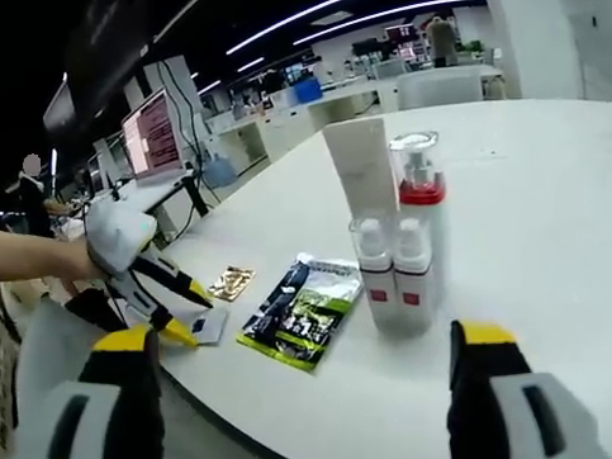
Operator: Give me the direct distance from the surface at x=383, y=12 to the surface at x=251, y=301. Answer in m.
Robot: Around 5.898 m, point to point.
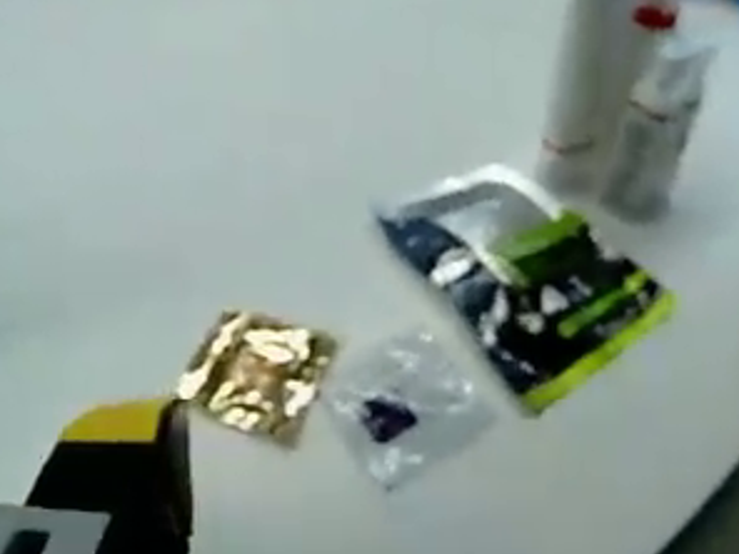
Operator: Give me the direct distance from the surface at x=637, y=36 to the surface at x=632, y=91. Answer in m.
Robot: Around 0.042 m, point to point.
